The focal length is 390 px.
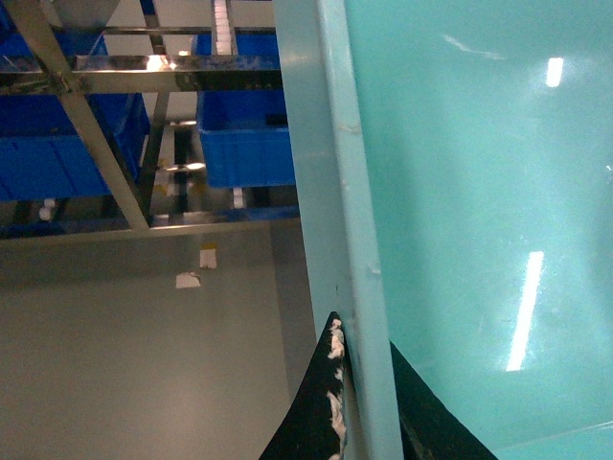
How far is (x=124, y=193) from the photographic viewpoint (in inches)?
29.12

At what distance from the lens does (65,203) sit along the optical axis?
91.8 cm

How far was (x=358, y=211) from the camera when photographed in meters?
0.065

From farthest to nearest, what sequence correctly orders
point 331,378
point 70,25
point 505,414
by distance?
1. point 70,25
2. point 505,414
3. point 331,378

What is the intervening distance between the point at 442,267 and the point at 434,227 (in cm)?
1.8

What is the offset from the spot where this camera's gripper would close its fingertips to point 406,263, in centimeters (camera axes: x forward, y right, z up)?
(6.5, 3.1, 1.2)

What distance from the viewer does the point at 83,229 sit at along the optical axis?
83.1cm

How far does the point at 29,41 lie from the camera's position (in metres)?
0.463

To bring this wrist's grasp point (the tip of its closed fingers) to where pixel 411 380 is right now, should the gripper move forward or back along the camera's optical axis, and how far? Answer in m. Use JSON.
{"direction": "back", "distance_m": 0.033}

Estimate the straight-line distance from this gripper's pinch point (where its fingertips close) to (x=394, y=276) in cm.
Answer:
6.9

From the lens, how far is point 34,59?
504 millimetres

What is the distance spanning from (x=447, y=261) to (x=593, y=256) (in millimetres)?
76

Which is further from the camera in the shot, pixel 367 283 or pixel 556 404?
pixel 556 404

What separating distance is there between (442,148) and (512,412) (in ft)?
0.392

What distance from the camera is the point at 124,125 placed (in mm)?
826

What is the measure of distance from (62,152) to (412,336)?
0.858 meters

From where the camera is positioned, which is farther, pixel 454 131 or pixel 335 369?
pixel 454 131

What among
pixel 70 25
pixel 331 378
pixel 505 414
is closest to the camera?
pixel 331 378

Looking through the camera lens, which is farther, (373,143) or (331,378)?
(373,143)

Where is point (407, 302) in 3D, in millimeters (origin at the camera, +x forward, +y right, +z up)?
(163, 40, -27)

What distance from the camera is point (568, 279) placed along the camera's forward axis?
0.177m

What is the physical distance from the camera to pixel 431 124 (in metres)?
0.172

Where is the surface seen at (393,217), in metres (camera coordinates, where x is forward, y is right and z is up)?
(0.166, 0.035, 0.009)

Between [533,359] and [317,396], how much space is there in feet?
0.474

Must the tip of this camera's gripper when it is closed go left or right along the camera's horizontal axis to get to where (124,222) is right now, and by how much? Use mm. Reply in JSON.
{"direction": "left", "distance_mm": 425}

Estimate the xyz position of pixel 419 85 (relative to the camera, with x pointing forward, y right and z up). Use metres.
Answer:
(0.172, 0.048, 0.068)

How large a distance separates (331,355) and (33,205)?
41.55 inches
